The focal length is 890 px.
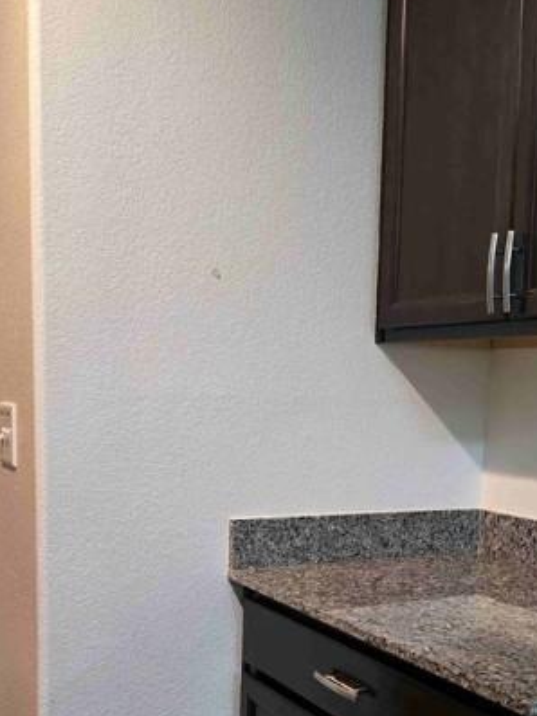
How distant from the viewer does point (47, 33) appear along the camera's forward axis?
63.4 inches

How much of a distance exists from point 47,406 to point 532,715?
3.20ft

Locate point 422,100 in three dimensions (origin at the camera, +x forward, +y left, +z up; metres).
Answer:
(1.77, -0.30, 0.49)

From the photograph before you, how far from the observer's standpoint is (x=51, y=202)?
62.9 inches

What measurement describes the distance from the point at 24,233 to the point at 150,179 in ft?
0.79

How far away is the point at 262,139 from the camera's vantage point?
1786 millimetres

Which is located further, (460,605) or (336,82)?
(336,82)

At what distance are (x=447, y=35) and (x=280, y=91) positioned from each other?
13.0 inches

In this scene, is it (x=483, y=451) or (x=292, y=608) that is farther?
(x=483, y=451)

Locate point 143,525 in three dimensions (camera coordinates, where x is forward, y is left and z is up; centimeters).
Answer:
(165, 23, -31)

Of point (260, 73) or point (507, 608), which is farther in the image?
point (260, 73)

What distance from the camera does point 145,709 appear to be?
1.64 metres

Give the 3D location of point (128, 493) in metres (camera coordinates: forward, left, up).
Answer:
(1.64, 0.25, -0.25)

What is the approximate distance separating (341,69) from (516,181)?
523mm

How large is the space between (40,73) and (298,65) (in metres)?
0.49

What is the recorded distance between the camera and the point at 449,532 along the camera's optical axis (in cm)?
194

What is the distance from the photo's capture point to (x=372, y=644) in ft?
4.19

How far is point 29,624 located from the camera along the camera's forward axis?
163cm

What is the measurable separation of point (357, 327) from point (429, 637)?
78 cm

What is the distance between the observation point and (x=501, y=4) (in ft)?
5.14

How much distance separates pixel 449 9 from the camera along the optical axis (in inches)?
67.1

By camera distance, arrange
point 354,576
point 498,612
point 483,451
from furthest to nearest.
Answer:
point 483,451 → point 354,576 → point 498,612

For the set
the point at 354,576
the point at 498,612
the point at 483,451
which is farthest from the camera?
the point at 483,451
